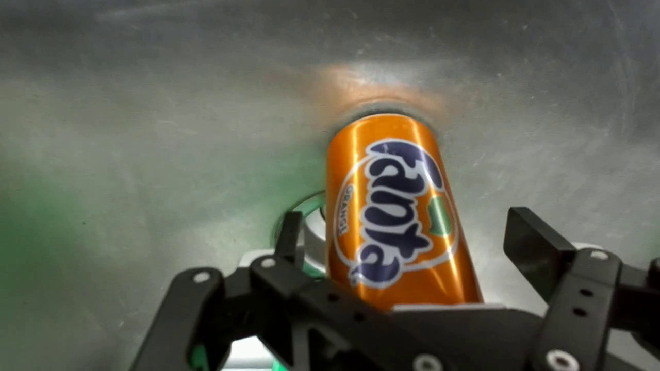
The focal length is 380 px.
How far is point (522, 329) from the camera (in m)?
0.087
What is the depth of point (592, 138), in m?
0.189
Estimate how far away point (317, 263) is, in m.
0.284
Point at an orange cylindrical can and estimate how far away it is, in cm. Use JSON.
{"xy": [399, 259], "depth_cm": 12.9}
